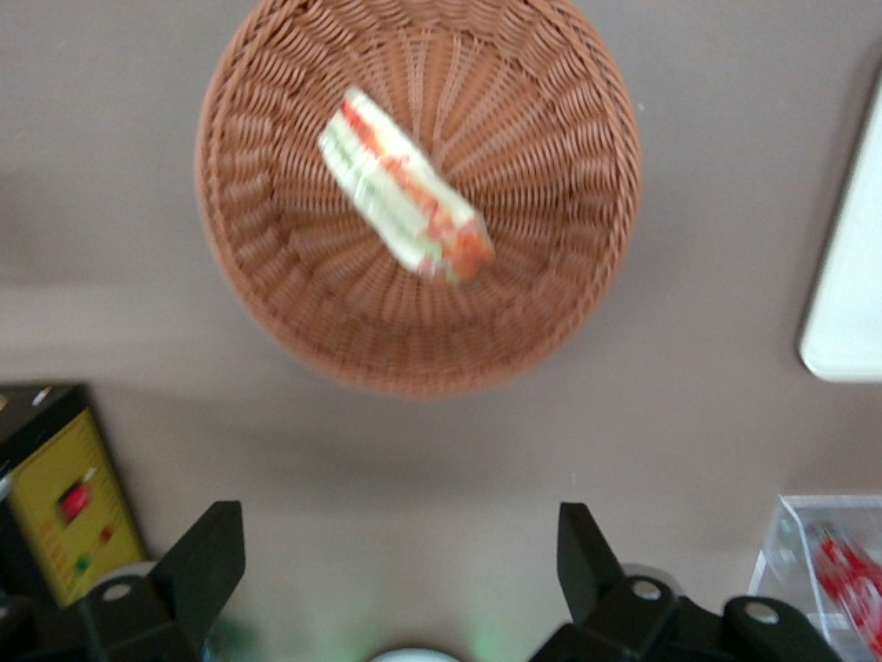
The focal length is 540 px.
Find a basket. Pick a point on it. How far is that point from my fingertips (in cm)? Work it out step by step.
Where the fingertips would meet: pixel (405, 509), depth ≈ 16.3 cm
Basket: pixel (263, 262), depth ≈ 39.5 cm
Forward = object depth - fingertip depth = 39.5 - 16.3 = 23.2 cm
Right of the fingertips ≈ -12.2 cm
Down from the fingertips ≈ -10.8 cm
Total distance = √(forward² + right² + down²) = √(23.2² + (-12.2)² + (-10.8)²) = 28.3 cm
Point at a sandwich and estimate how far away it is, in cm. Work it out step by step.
Pixel: (404, 189)
Opposite edges: (368, 222), (431, 164)
Apparent span = √((431 - 368)² + (222 - 164)²) = 86 px
Actual span ≈ 5.0 cm
Depth = focal length × actual span / apparent span = 540 × 5.0 / 86 = 31.4 cm
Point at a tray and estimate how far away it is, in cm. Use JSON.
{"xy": [849, 302], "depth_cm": 42.9}
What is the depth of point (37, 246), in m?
0.429
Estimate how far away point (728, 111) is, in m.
0.375
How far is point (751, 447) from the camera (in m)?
0.492
